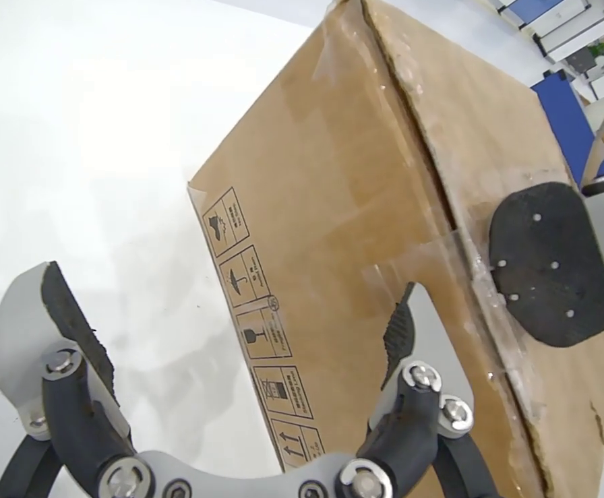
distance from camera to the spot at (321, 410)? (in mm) 183 millimeters
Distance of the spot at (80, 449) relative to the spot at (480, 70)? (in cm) 27.1 centimeters
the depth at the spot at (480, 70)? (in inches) 8.6 inches
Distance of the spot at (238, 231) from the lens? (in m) 0.201 meters
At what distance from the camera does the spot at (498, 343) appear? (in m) 0.130 meters
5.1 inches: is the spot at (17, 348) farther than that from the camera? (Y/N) N
